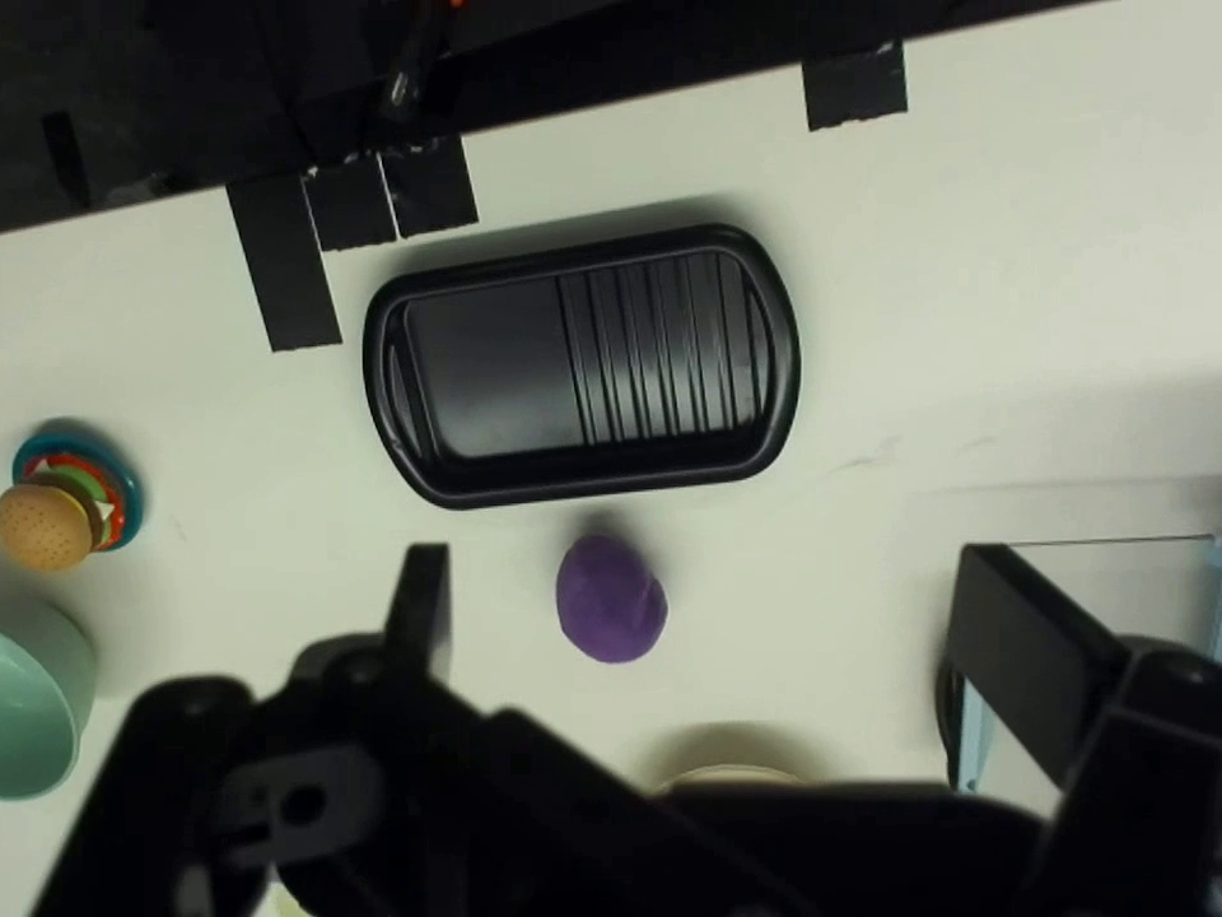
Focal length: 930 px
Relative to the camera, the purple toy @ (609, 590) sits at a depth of 582 mm.
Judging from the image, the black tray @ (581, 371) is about 261 mm long.
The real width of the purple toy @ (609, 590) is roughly 78 mm.
